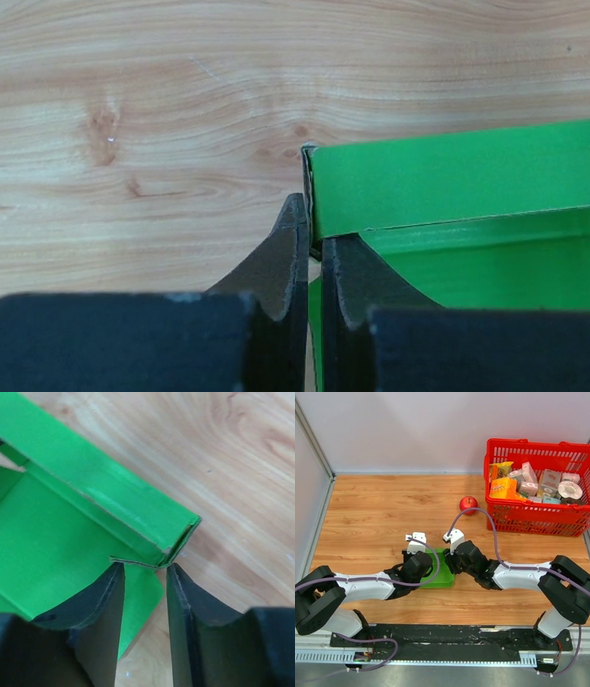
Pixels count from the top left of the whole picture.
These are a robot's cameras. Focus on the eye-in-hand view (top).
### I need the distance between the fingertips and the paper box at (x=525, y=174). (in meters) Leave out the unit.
0.065

